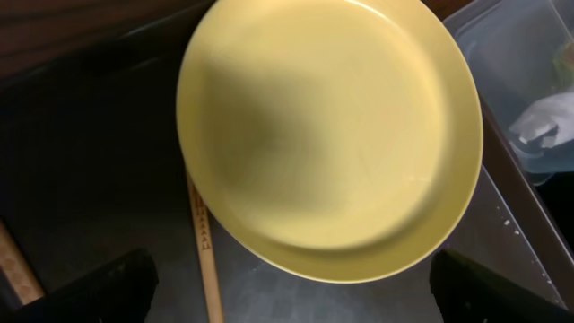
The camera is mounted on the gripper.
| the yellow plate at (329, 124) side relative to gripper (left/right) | Right |
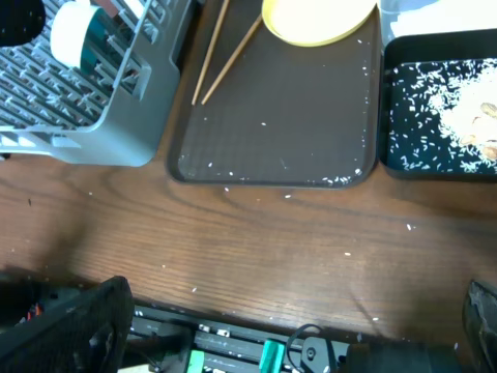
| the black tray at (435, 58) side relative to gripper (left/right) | Right |
